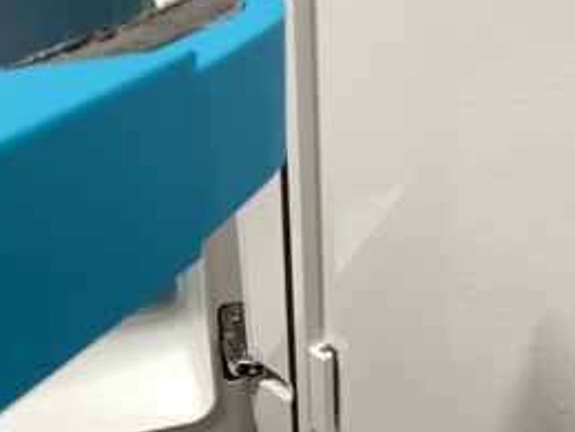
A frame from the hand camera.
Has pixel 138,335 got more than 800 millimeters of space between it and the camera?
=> Nope.
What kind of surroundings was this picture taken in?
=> It looks like a close-up indoor spot beside pale, flat panels that may belong to a cabinet or door.
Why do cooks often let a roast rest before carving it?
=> Resting lets the juices settle back into the meat, so less runs out when it's cut.
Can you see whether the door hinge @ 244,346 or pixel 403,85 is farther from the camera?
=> The door hinge @ 244,346.
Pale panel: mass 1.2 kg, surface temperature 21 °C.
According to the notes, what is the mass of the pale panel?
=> 1.2 kg
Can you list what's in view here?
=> A blue gripper part, pale panels, a metal hinge
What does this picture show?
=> A bright blue part, probably of the gripper, reaches in from the left in front of pale panels, with a small metal hinge visible below it.
